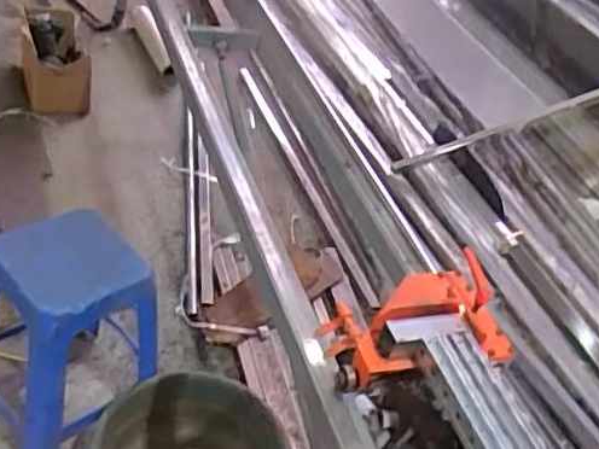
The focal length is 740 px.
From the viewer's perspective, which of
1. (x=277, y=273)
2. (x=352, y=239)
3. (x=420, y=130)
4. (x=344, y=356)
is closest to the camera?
(x=344, y=356)

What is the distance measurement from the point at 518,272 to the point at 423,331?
1277mm

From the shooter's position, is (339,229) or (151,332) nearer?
(151,332)

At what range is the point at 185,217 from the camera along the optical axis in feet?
8.015

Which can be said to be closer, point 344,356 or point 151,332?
point 344,356

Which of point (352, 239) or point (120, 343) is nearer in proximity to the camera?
point (120, 343)

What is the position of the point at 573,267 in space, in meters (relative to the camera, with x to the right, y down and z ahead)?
(0.836, 0.131, 2.315)

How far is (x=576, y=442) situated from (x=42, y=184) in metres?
1.790

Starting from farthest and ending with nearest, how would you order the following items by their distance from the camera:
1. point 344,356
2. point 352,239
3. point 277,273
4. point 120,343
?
point 352,239 > point 120,343 > point 277,273 > point 344,356

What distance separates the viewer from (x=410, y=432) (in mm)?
1047

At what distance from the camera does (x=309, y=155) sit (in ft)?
8.448

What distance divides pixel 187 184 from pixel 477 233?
38.31 inches

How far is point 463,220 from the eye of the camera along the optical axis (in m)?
2.366

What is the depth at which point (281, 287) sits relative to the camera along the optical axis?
4.103 ft

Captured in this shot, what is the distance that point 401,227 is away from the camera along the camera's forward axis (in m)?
1.432

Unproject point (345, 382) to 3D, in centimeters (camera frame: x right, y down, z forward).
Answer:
(6.6, 22.5, 106.6)

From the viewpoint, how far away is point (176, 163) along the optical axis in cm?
258.2

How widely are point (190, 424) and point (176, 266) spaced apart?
589 mm

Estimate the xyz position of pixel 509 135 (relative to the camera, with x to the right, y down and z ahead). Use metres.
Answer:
(0.732, -0.311, 2.638)

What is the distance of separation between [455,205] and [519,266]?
1.003 ft

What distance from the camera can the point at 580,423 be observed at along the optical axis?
70.22 inches

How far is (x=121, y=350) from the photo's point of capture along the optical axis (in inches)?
73.72

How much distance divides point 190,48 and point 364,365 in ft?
4.478
